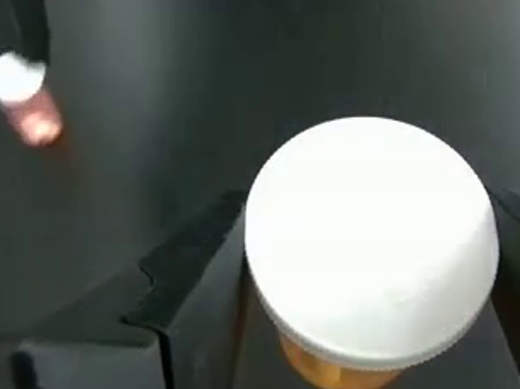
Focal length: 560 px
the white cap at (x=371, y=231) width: 4 cm
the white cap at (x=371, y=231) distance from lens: 9 cm
